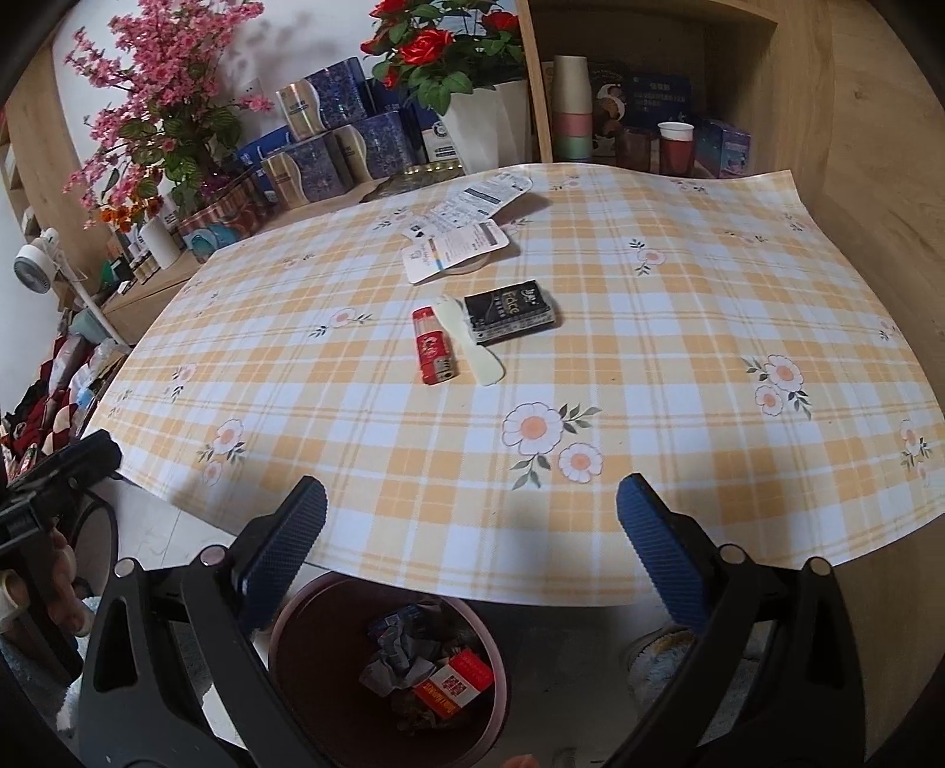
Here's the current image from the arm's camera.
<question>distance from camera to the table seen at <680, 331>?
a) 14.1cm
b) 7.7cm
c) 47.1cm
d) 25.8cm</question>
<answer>d)</answer>
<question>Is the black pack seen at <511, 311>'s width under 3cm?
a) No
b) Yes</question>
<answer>a)</answer>
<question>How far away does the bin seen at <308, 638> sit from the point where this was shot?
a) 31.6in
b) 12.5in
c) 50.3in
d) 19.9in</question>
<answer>b)</answer>
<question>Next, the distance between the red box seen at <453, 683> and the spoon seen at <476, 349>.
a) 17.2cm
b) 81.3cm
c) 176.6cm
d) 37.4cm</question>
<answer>d)</answer>
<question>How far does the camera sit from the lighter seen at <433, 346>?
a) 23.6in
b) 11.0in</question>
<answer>b)</answer>
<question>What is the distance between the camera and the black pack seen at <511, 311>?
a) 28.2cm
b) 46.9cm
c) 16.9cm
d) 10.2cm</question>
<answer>a)</answer>
